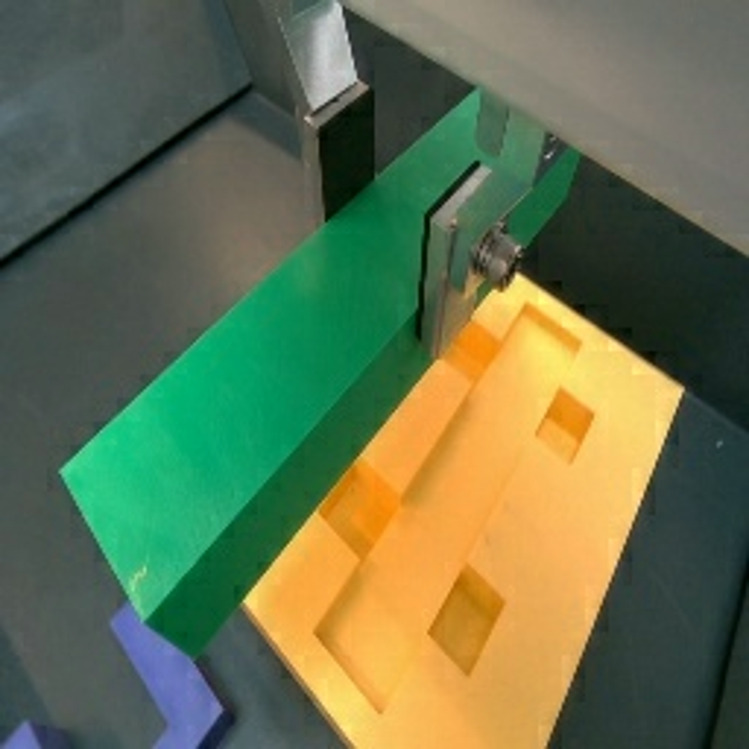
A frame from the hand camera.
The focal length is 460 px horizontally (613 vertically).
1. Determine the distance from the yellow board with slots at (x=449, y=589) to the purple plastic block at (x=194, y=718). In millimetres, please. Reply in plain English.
As the crow flies, the yellow board with slots at (x=449, y=589) to the purple plastic block at (x=194, y=718) is 129 mm.
